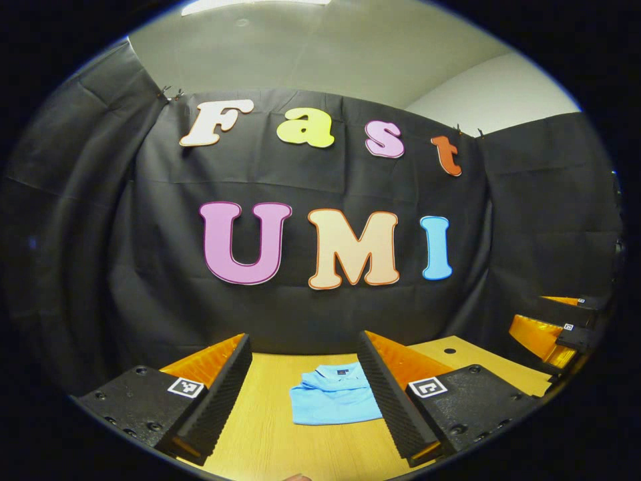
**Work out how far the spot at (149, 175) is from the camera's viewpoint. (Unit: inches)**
23.9 inches.

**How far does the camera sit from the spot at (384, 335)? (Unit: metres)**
0.739 metres.

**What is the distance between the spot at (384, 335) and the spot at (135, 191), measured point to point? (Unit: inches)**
46.9 inches.

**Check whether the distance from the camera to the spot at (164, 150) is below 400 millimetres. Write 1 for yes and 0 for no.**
0

